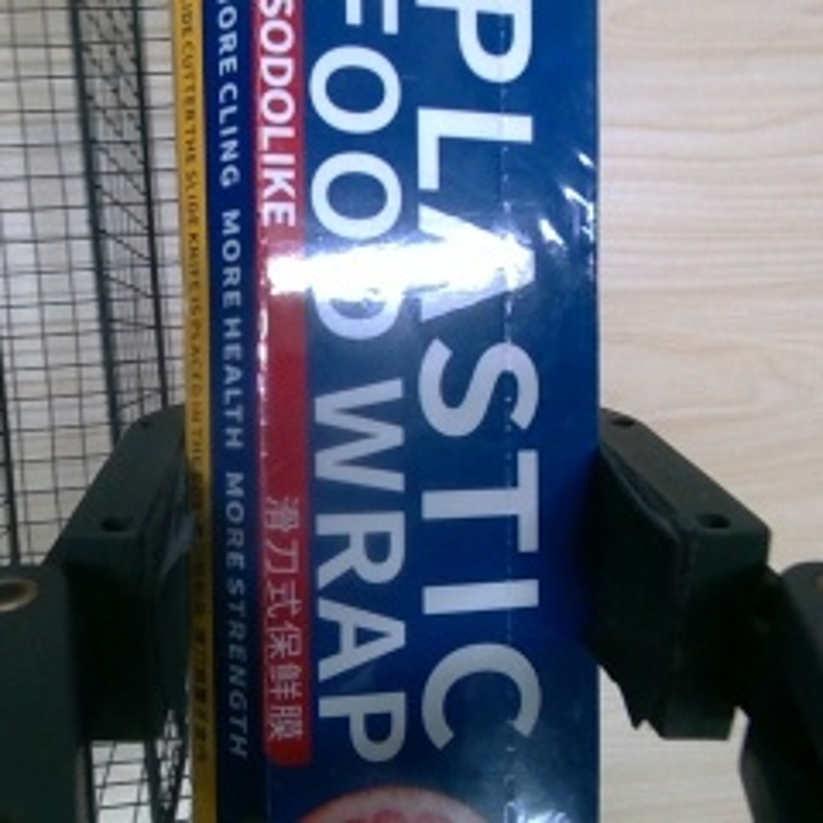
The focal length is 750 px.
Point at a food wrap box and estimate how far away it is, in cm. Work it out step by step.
Pixel: (389, 118)
Edges: (190, 411), (594, 411)
Size in the image = 594 - 190 = 404 px
Actual size ~ 4.6 cm
Depth = focal length * actual size / size in the image = 750 * 4.6 / 404 = 8.5 cm
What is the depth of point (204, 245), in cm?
7.8
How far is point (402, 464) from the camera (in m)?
0.080
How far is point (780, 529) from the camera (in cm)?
38.4
